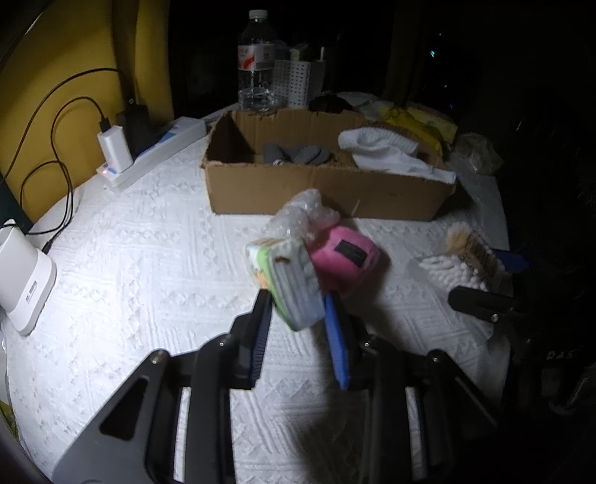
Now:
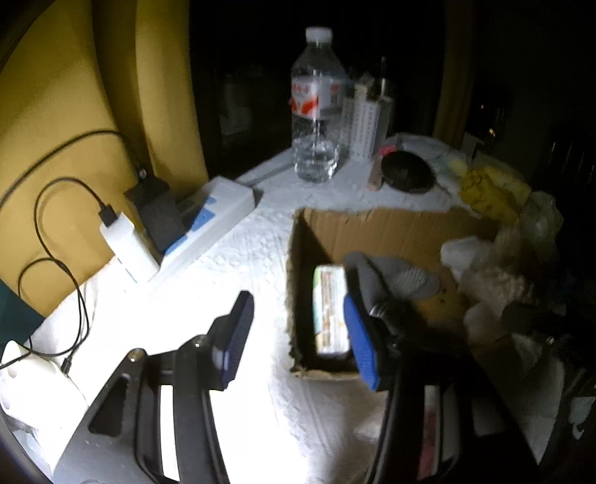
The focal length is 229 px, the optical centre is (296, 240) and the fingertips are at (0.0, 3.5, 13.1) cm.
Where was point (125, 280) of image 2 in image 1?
[107, 176]
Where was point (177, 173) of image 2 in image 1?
[153, 109]
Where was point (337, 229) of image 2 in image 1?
[255, 126]
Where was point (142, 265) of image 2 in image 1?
[121, 160]
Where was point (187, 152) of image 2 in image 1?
[161, 94]
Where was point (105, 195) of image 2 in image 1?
[105, 112]
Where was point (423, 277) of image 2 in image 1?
[317, 150]
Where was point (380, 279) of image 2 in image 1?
[285, 155]
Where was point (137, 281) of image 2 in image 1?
[115, 172]
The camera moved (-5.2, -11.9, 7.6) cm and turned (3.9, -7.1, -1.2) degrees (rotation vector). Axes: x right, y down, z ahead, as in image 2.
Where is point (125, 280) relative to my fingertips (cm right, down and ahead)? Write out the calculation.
Match in image 1: (107, 176)
Lens distortion: too large to triangulate
Depth by eye ≈ 18.2 cm
Right of the camera ≈ -17.3 cm
Down from the camera ≈ 4.2 cm
Offset = (right, down, depth) − fingertips = (-17.3, 4.2, 18.2) − (0.0, 3.5, 13.1) = (-17.3, 0.7, 5.1) cm
Would the fingertips close on that exact spot? no
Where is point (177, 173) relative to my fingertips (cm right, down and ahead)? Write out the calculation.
Match in image 1: (153, 109)
Lens distortion: too large to triangulate
Depth by eye ≈ 23.1 cm
Right of the camera ≈ -13.7 cm
Down from the camera ≈ -7.7 cm
Offset = (right, down, depth) − fingertips = (-13.7, -7.7, 23.1) − (0.0, 3.5, 13.1) = (-13.7, -11.2, 10.0) cm
Would the fingertips close on that exact spot? no
